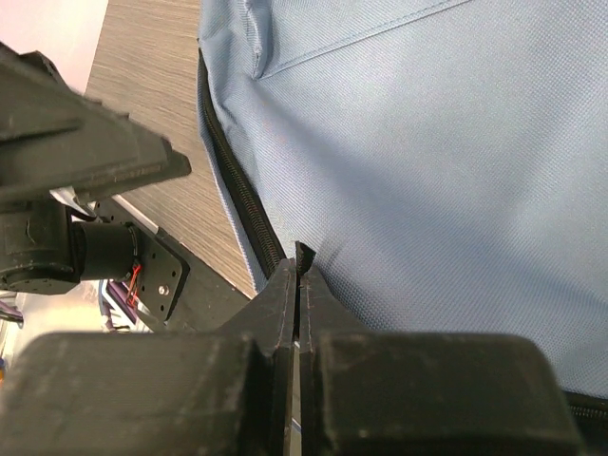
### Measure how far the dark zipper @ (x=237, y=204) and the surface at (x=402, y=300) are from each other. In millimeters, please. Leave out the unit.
103

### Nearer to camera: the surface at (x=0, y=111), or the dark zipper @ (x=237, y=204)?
surface at (x=0, y=111)

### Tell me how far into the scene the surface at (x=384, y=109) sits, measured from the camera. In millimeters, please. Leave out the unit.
236

